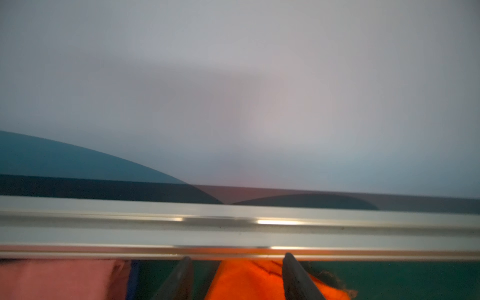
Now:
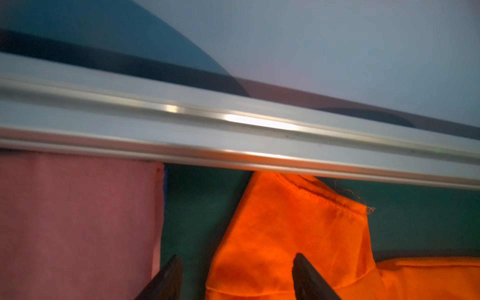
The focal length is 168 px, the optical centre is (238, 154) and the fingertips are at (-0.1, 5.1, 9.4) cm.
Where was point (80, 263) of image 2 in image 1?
out of view
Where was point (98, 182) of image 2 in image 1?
[65, 281]
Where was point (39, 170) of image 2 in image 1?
[23, 275]
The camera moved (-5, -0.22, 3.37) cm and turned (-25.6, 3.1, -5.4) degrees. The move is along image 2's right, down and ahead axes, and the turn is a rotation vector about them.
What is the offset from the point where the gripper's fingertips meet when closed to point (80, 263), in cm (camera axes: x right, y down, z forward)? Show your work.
Match in image 1: out of view, so can't triangulate
Depth by eye ≈ 8.7 cm
Right of the camera ≈ -8.2 cm
Down from the camera ≈ 5.3 cm
From the fingertips = (right, down, depth) − fingertips = (-8.2, 5.3, 8.7) − (-0.1, 5.1, 9.4) = (-8.1, 0.2, -0.7) cm
Between the fingers? no
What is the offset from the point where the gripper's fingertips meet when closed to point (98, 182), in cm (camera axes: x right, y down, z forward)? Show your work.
Match in image 1: (65, 281)
Lens distortion: small, but non-square pixels can throw off triangulation
Depth by eye ≈ 9.5 cm
Right of the camera = (x − centre x) × depth ÷ focal length = (98 − 238) × 9.5 ÷ 168 = -7.9 cm
Down from the camera = (y − centre y) × depth ÷ focal length = (182 − 154) × 9.5 ÷ 168 = 1.6 cm
From the fingertips = (right, down, depth) − fingertips = (-7.9, 1.6, 9.5) − (-0.1, 5.1, 9.4) = (-7.8, -3.5, 0.1) cm
Between the fingers? no
